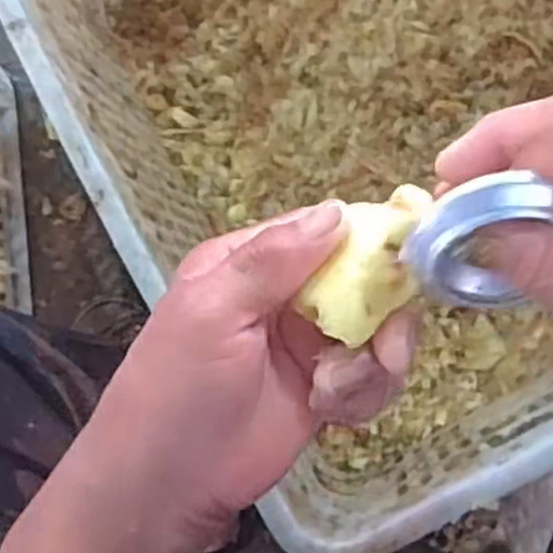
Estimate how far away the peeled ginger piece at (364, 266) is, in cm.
28.8
